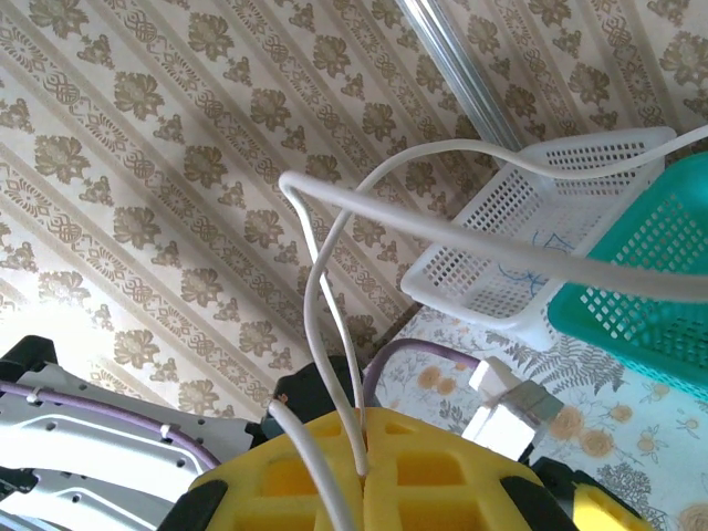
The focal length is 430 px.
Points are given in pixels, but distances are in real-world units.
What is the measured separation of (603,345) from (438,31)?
624mm

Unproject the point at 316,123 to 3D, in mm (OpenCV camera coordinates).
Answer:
(-69, -242, 736)

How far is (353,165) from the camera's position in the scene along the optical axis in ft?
2.54

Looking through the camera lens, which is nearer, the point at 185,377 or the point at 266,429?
the point at 266,429

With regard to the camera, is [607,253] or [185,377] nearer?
[607,253]

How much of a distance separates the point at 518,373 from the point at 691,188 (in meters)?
0.28

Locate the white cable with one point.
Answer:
[321,277]

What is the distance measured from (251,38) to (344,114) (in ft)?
0.62

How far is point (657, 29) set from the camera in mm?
517

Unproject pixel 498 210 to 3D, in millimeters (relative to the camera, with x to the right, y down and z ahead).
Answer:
(238, -92, 728)

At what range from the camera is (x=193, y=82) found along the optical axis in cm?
65.5

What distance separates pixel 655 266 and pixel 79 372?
2.630 feet

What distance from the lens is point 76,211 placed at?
627mm

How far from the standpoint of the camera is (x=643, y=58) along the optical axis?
554mm

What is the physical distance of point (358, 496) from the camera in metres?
0.06

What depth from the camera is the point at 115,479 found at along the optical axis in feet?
0.98

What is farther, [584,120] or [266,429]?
[584,120]

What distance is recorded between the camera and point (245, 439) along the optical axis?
0.32 metres
